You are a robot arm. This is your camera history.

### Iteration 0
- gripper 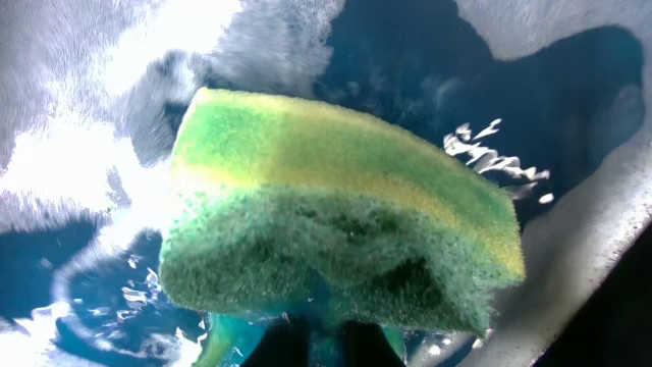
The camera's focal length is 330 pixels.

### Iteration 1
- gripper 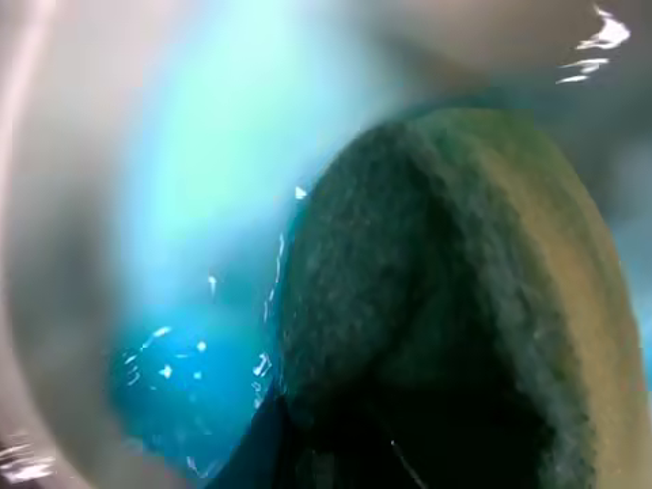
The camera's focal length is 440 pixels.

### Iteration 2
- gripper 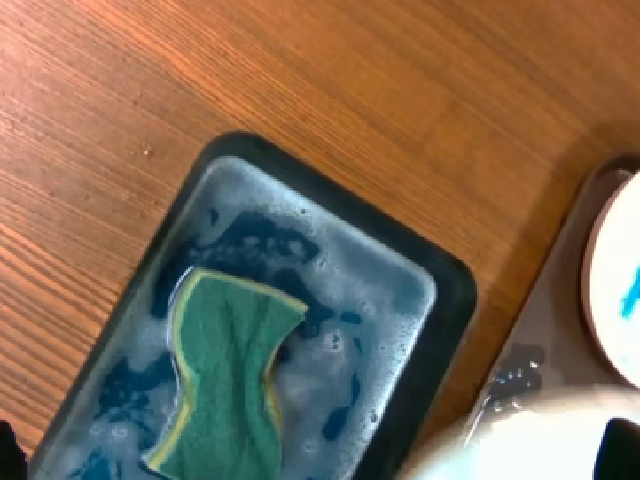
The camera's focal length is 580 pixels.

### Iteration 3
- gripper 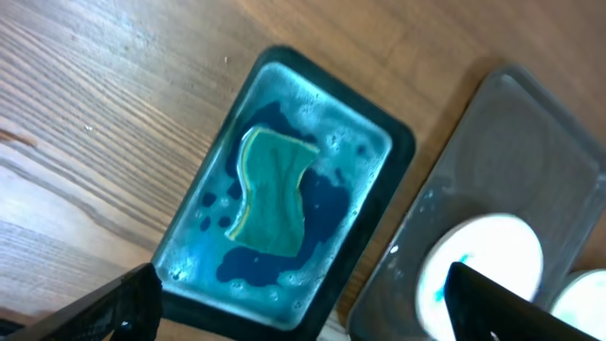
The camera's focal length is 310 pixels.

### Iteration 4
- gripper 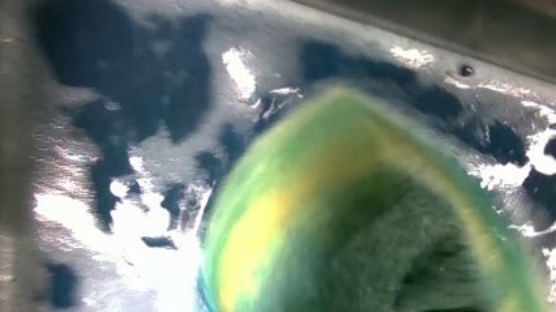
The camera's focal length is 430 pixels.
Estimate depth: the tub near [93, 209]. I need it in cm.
About 9.0 cm
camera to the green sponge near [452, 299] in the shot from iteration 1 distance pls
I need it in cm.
About 7.7 cm
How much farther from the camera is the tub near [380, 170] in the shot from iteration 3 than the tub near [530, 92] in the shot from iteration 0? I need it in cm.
28.3 cm
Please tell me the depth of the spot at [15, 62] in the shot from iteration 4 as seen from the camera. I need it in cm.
About 8.3 cm
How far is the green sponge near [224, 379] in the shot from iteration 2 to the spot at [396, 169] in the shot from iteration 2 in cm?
About 17.3 cm
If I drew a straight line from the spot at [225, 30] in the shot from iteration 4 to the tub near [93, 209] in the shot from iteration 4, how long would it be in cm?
About 4.6 cm
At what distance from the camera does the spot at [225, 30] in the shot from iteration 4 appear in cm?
About 7.7 cm
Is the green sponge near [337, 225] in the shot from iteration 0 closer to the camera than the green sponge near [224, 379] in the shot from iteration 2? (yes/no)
Yes
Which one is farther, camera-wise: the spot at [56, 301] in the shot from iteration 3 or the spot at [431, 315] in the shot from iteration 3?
The spot at [431, 315] in the shot from iteration 3
